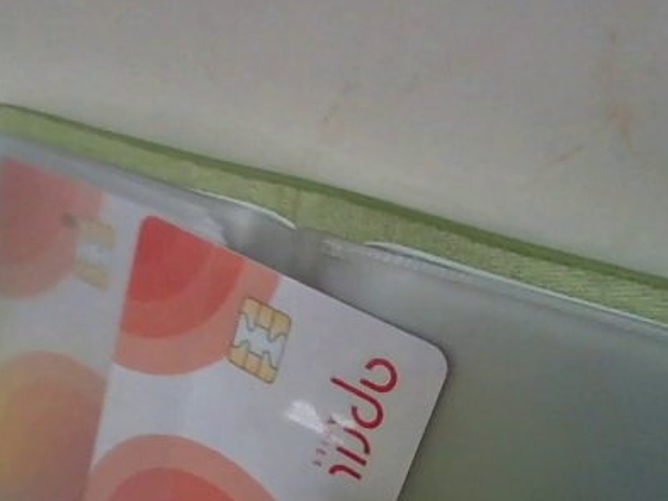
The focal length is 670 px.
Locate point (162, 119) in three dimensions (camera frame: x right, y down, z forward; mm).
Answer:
(-30, -23, 118)

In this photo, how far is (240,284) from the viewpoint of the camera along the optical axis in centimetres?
10.9

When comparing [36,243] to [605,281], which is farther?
[36,243]

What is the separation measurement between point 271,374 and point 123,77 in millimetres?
60

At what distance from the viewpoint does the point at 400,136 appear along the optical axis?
10.0cm

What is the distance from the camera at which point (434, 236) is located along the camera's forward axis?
0.097 m

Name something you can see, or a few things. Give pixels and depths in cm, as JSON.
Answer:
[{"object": "open card holder", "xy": [510, 255], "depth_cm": 9.3}, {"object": "credit card", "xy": [255, 399], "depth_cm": 11.0}]

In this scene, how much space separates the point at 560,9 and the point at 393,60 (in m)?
0.023

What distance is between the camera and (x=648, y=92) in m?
0.085

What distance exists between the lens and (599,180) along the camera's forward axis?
89 millimetres

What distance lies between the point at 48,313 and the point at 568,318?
98mm

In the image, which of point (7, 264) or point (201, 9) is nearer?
point (201, 9)

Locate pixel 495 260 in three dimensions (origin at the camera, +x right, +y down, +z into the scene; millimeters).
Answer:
(22, 2, 94)

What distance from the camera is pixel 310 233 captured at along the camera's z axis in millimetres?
105

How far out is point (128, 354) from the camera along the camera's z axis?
0.122 metres

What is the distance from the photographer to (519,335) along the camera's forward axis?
0.094 m

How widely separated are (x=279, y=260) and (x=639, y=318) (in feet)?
0.170

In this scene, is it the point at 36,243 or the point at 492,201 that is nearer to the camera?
the point at 492,201
